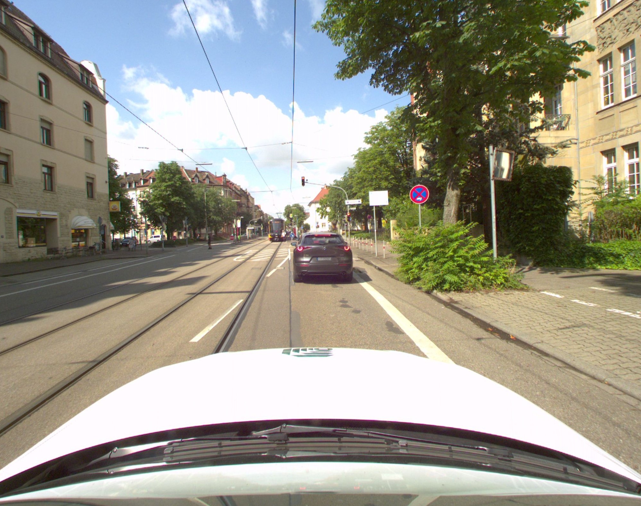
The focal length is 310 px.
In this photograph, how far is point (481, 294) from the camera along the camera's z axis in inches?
281

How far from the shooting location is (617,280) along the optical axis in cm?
755

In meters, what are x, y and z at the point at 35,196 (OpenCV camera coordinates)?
(-20.58, -4.04, 20.92)

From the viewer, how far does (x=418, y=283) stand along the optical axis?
8.55 meters

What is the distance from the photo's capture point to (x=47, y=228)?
2280 cm

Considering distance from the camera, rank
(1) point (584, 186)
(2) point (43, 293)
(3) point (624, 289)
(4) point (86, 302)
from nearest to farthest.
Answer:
(3) point (624, 289) < (4) point (86, 302) < (2) point (43, 293) < (1) point (584, 186)

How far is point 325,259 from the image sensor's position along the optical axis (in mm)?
9014

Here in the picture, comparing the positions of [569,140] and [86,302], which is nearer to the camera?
[86,302]

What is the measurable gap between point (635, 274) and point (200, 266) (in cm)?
1486

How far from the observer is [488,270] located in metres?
7.75

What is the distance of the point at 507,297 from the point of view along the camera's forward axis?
22.4ft

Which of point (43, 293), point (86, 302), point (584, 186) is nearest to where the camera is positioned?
point (86, 302)

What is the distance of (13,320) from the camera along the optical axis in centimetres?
587

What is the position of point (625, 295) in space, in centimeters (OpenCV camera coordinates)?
(566, 77, 620)

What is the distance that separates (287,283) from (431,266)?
399 centimetres

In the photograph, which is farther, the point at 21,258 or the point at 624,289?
the point at 21,258

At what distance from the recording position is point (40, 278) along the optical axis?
14076 mm

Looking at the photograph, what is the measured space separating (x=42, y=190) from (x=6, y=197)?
10.6ft

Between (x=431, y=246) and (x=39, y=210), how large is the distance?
26.9 m

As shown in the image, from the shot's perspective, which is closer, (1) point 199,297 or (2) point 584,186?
(1) point 199,297

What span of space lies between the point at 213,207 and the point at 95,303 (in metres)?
61.1

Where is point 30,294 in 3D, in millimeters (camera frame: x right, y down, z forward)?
(-8974, 1264, 9146)

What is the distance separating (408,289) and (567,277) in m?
4.02
